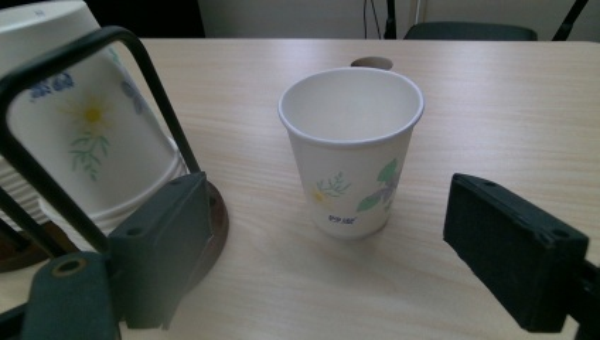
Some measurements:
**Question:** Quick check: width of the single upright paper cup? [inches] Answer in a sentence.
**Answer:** In reality, the single upright paper cup is 2.4 inches wide.

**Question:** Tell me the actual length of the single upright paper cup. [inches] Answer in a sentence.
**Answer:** Based on the photo, the length of the single upright paper cup is estimated at 3.8 inches.

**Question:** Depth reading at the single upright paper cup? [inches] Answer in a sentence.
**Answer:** The single upright paper cup appears at a camera distance of 5.3 inches.

